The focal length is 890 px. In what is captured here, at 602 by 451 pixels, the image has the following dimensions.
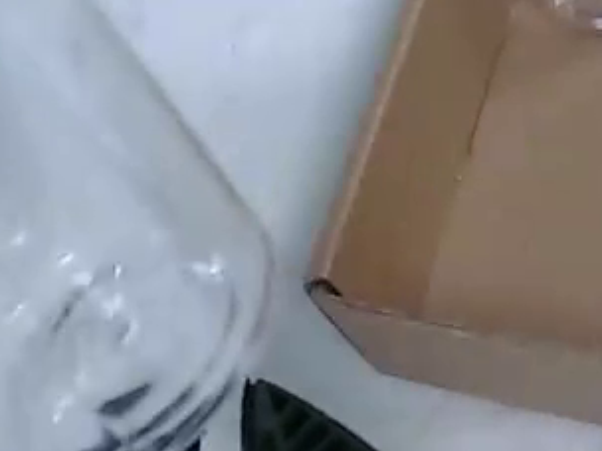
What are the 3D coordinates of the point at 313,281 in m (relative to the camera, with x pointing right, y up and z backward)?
(0.003, -0.011, -0.176)

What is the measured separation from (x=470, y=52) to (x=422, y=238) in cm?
4.9

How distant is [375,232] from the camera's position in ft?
0.630

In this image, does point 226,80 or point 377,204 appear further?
point 226,80

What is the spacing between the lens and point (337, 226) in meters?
0.180

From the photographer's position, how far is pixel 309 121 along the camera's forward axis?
0.849 feet

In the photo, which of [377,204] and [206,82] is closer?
[377,204]

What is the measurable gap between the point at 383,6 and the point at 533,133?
67 millimetres

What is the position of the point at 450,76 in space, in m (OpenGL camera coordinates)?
(0.035, 0.035, -0.218)

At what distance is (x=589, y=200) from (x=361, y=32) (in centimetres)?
8.8

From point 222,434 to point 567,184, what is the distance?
0.342ft

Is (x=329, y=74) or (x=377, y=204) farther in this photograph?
(x=329, y=74)

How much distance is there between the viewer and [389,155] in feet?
0.638

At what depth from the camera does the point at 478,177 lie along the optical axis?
0.231 metres

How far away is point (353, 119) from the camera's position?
254 mm

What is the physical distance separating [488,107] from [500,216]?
0.033 metres

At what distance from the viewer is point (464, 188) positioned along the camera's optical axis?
0.756 ft

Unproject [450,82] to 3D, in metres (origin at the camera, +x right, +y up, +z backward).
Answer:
(0.036, 0.034, -0.219)

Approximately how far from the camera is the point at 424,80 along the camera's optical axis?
0.205m

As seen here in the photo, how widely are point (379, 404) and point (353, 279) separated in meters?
0.041

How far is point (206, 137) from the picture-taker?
269 mm
